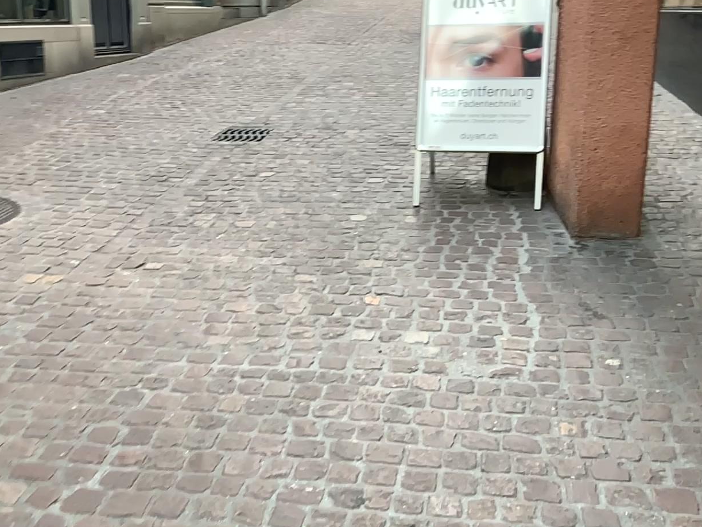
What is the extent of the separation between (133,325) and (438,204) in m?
1.91

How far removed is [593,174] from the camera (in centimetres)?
412

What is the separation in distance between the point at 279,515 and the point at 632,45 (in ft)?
8.63

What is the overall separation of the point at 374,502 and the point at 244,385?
2.53 ft

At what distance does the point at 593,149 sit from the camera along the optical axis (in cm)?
409

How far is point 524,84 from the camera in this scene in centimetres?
463

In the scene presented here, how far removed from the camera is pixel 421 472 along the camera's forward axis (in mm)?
2521

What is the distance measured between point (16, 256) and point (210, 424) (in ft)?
6.39

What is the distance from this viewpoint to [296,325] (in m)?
3.46

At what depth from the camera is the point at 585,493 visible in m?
2.43

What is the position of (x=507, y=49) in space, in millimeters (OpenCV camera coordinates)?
(781, -1068, 4633)

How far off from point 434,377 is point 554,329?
574 millimetres

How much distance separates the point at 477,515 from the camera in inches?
92.3

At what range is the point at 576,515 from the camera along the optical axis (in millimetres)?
2346

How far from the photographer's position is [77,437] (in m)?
2.71

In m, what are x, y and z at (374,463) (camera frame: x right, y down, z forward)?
(0.06, 0.55, 2.56)

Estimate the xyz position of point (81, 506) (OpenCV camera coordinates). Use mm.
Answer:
(-705, 636, 2373)
